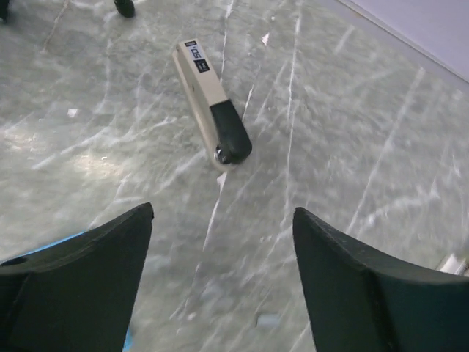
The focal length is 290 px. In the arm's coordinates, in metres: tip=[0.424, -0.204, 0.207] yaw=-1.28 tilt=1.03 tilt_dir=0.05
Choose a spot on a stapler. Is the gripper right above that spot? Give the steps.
Stapler: at (227, 142)
Going straight down, the gripper lands at: (167, 208)
Gap right in the picture ≈ 0.049 m
Gap up in the picture ≈ 0.067 m
Picture right, in the arm's axes = (cos(yaw), sin(yaw)) = (cos(-1.28), sin(-1.28)) = (0.287, -0.958)
Picture up, in the arm's axes = (-sin(yaw), cos(yaw)) = (0.958, 0.287)
Move = gap right × picture right + gap up × picture up = 0.049 × (0.287, -0.958) + 0.067 × (0.958, 0.287) = (0.078, -0.028) m
Target = tip + move = (0.424, -0.204) + (0.078, -0.028) = (0.502, -0.232) m
Length of the move = √(0.078² + (-0.028)²) = 0.083 m
Lined up (within 0.02 m)? 0.083 ≥ 0.02, so no
